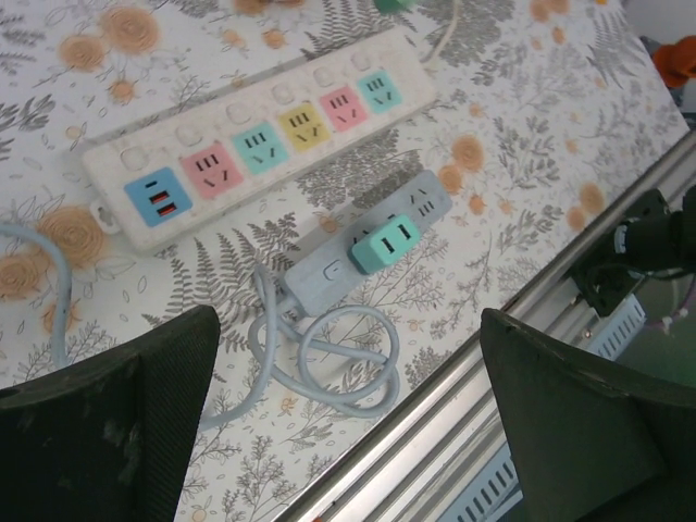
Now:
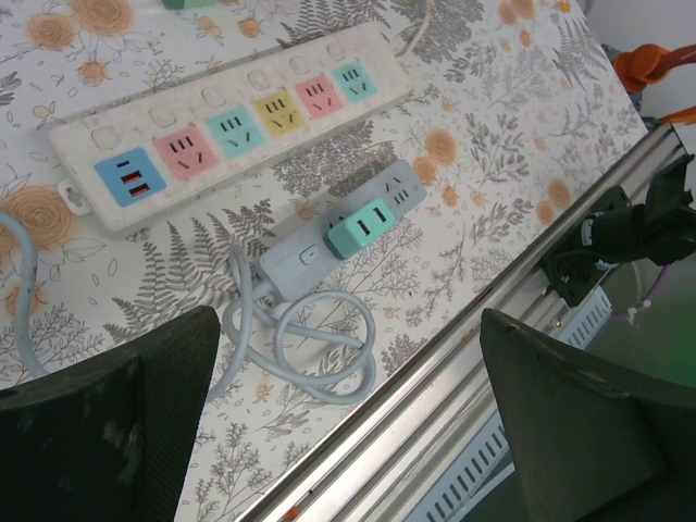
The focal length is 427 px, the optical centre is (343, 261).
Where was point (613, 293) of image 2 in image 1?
[648, 302]
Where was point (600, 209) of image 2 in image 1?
[635, 214]
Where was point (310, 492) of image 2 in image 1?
[333, 503]
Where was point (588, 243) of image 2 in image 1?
[622, 250]
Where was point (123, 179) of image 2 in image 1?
[151, 200]
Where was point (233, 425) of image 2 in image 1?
[258, 438]
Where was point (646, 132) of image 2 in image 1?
[687, 129]
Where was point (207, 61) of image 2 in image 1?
[232, 75]
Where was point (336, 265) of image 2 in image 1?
[360, 280]
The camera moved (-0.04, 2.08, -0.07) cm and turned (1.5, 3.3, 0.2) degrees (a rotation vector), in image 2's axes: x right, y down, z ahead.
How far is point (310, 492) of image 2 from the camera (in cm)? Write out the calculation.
In image 1: (333, 503)
Lens distortion: small
Without the rotation = (333, 503) rotated by (-1.5, -3.3, -0.2) degrees = (309, 519)
Disparity in y = 519 - 492 = 27 px
Pixels from centre = 519 - 261 = 258 px
Depth = (focal length * move down - pixels from centre * move ahead) / disparity = (427 * 2.08 - 258 * (-0.07)) / 27 = (888.16 - (-18.06)) / 27 = 906.22 / 27 = 33.6 cm
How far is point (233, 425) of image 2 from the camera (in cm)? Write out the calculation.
In image 1: (258, 438)
Lens distortion: small
Without the rotation = (258, 438) rotated by (-1.5, -3.3, -0.2) degrees = (232, 454)
Disparity in y = 454 - 425 = 29 px
Pixels from centre = 454 - 261 = 193 px
Depth = (focal length * move down - pixels from centre * move ahead) / disparity = (427 * 2.08 - 193 * (-0.07)) / 29 = (888.16 - (-13.51)) / 29 = 901.67 / 29 = 31.1 cm
